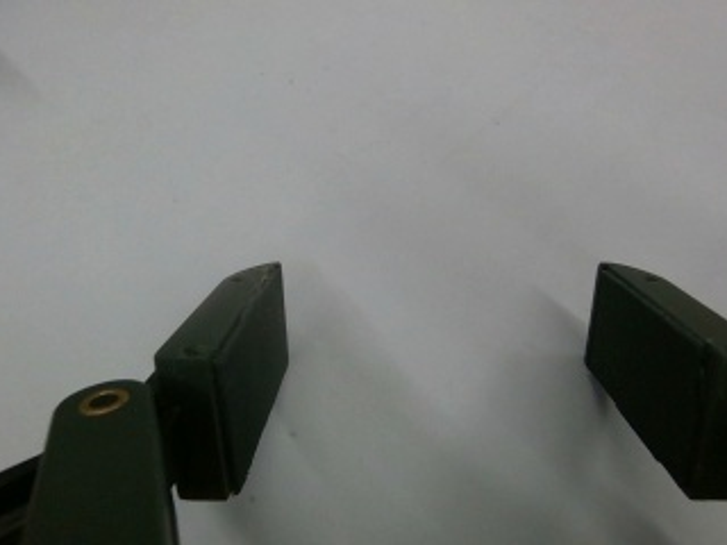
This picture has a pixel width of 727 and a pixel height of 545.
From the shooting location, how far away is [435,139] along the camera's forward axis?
133 mm

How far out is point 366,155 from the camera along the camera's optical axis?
0.432 feet

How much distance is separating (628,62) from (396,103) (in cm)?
7.2

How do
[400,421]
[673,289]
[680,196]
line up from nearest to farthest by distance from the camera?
[673,289] < [400,421] < [680,196]

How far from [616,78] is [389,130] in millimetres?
70

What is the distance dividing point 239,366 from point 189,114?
99mm

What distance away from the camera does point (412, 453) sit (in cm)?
9.3

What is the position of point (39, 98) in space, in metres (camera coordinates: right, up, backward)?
(-0.095, 0.051, -0.151)

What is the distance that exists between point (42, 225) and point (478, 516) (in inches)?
4.74

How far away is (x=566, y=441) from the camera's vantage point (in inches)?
3.63

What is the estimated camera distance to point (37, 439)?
100 millimetres

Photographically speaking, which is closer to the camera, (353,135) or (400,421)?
(400,421)

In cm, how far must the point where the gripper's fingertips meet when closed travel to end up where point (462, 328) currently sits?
0.8

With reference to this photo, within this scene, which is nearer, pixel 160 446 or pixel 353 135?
pixel 160 446

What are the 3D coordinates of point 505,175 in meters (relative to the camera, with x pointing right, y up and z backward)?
(0.037, 0.025, -0.125)

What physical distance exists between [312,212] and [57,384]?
6.6cm

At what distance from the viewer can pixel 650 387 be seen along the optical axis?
2.78 inches

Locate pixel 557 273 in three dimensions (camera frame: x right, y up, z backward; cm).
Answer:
(4.5, 0.0, -11.0)

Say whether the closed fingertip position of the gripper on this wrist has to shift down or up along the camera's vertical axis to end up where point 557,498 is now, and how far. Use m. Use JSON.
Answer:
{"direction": "down", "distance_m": 0.033}

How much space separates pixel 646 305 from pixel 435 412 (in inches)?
1.75

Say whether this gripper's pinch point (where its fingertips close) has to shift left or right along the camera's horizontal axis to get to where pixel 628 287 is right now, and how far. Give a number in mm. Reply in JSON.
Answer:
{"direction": "right", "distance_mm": 26}

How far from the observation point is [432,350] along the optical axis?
0.103 meters

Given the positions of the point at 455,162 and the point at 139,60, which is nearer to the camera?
the point at 455,162

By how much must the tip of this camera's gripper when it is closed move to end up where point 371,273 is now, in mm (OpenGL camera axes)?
(-15, 8, -2)

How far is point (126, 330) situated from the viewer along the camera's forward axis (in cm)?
11.0

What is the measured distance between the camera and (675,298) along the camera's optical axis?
7.1 cm

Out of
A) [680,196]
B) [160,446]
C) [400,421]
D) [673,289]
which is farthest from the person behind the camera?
[680,196]
